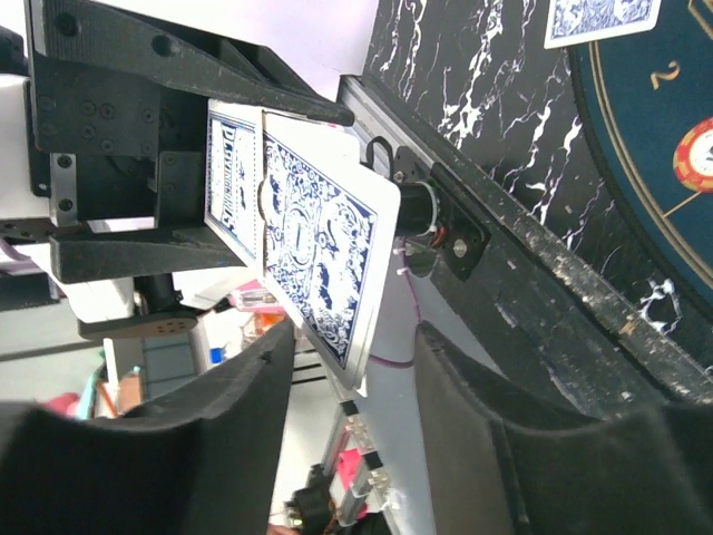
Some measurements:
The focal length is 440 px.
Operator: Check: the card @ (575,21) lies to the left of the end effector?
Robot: no
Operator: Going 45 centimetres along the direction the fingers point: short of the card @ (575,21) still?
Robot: no
